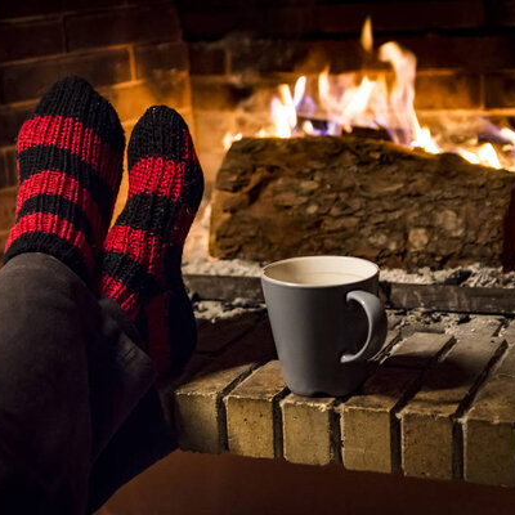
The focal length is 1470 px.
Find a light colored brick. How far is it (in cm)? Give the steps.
Pixel: (444, 403)
Edges: (410, 475), (482, 323)
Span in pixels = sqrt((482 - 410)**2 + (475 - 323)**2) = 168 px
Real span ~ 12.4 cm
Depth = focal length * real span / span in pixels = 1470 * 12.4 / 168 = 108.5 cm
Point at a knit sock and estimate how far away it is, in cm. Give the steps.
Pixel: (157, 237)
Edges: (160, 106), (160, 374)
Span in pixels = 374 - 106 = 268 px
Real span ~ 22.3 cm
Depth = focal length * real span / span in pixels = 1470 * 22.3 / 268 = 122.3 cm
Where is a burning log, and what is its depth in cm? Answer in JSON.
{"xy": [365, 204], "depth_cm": 138.0}
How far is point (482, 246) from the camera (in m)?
1.349
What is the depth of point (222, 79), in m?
1.612
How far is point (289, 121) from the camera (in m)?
1.585
